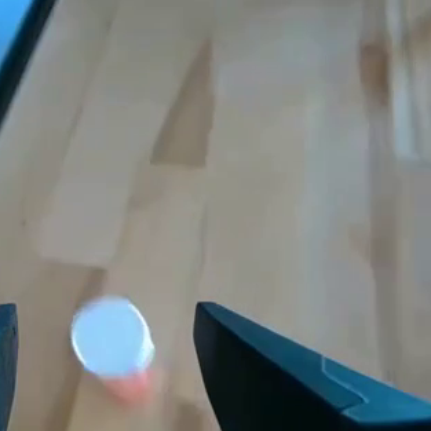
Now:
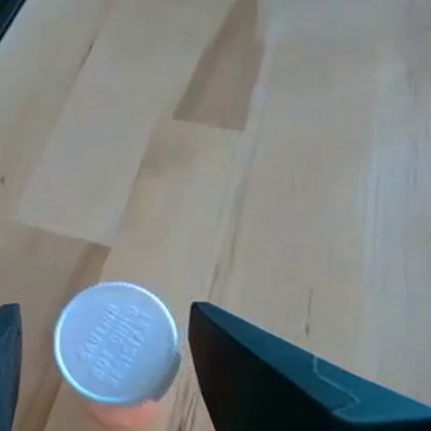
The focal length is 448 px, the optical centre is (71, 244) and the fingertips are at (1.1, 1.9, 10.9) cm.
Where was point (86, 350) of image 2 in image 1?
[96, 347]
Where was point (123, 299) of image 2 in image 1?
[115, 309]
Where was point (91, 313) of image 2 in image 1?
[95, 320]
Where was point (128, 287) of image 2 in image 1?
[119, 300]
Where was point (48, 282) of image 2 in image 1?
[63, 301]
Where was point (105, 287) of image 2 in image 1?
[104, 301]
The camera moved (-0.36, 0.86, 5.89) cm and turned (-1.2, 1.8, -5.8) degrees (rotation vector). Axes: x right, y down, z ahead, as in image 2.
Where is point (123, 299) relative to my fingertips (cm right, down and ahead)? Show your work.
Match in image 1: (115, 309)
Lens distortion: small
With the camera's turn undone = (115, 309) rotated by (1.2, -1.8, 5.8) degrees = (94, 303)
Parallax in x = 94 − 123 = -29 px
Pixels from centre = 94 − 71 = 23 px
Depth = (focal length × move right − pixels from centre × move ahead) ÷ parallax = (448 × (-0.36) − 23 × 5.89) ÷ (-29) = (-161.28 − 135.47) ÷ (-29) = -296.75 ÷ (-29) = 10.2 cm
Right of the camera = (x − centre x) × depth ÷ focal length = (123 − 71) × 10.2 ÷ 448 = 1.2 cm
Down from the camera = (y − centre y) × depth ÷ focal length = (299 − 244) × 10.2 ÷ 448 = 1.3 cm
From the fingertips = (right, down, depth) − fingertips = (1.2, 1.3, 10.2) − (1.1, 1.9, 10.9) = (0.1, -0.6, -0.7) cm
Is that point where the fingertips would close? yes
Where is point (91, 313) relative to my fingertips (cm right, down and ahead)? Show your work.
Match in image 1: (95, 320)
Lens distortion: small
With the camera's turn undone = (95, 320) rotated by (1.2, -1.8, 5.8) degrees = (74, 312)
Parallax in x = 74 − 91 = -17 px
Pixels from centre = 74 − 71 = 3 px
Depth = (focal length × move right − pixels from centre × move ahead) ÷ parallax = (448 × (-0.36) − 3 × 5.89) ÷ (-17) = (-161.28 − 17.67) ÷ (-17) = -178.95 ÷ (-17) = 10.5 cm
Right of the camera = (x − centre x) × depth ÷ focal length = (91 − 71) × 10.5 ÷ 448 = 0.5 cm
Down from the camera = (y − centre y) × depth ÷ focal length = (313 − 244) × 10.5 ÷ 448 = 1.6 cm
From the fingertips = (right, down, depth) − fingertips = (0.5, 1.6, 10.5) − (1.1, 1.9, 10.9) = (-0.6, -0.3, -0.4) cm
Is that point where the fingertips would close? yes
